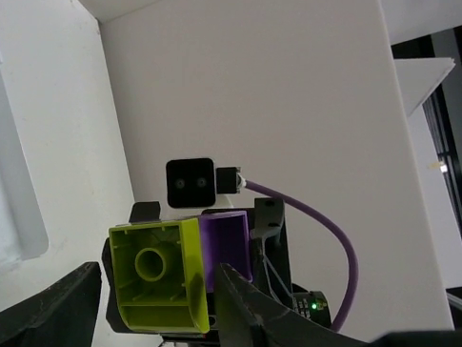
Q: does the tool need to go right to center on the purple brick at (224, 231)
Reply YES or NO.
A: YES.
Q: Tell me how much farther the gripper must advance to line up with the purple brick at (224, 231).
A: 2.5 centimetres.
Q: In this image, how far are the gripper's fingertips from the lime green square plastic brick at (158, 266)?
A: 0.5 centimetres.
